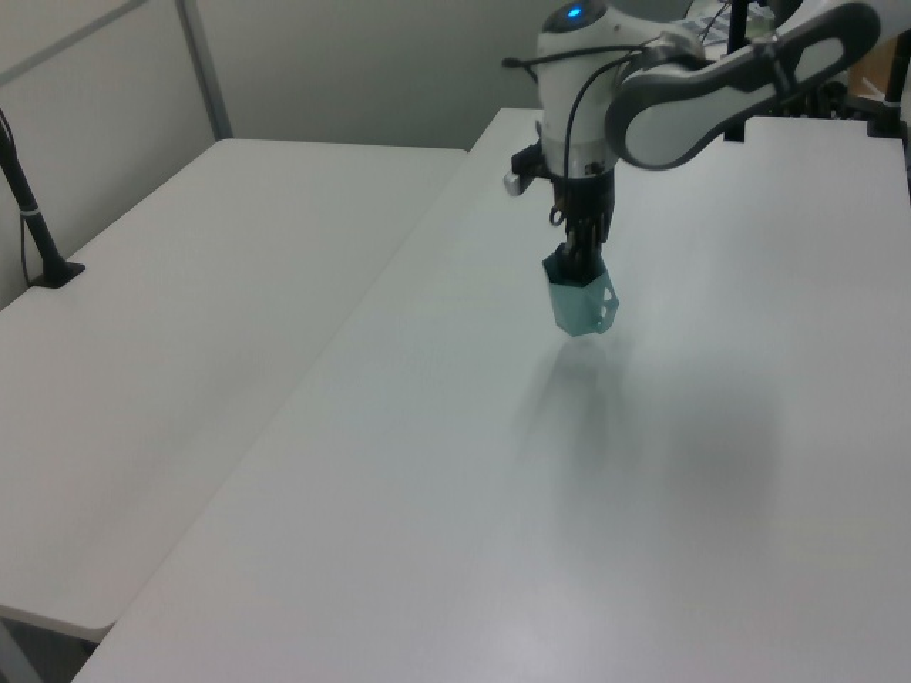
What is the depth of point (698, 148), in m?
0.864
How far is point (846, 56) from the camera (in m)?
0.797
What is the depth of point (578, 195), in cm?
102.1
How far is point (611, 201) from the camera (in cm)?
104.4
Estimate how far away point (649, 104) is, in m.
0.837
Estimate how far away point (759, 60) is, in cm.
80.3
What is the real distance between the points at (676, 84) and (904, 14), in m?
0.208
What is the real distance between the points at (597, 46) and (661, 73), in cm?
8.1
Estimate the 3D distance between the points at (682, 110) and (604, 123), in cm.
13.9
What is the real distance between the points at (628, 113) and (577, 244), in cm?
27.0
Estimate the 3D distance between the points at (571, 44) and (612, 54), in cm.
4.9
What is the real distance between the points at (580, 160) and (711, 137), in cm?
16.7
